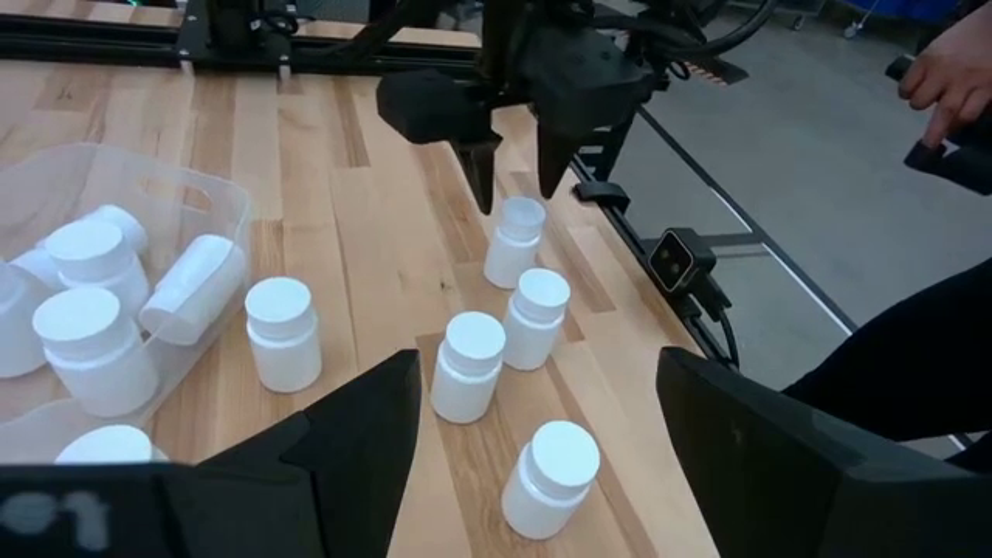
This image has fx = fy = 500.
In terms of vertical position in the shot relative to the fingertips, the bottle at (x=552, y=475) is further down.
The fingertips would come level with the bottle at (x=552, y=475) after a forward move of 0.100 m.
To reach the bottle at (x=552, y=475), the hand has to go right.
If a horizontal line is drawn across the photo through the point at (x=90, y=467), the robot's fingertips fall above it.
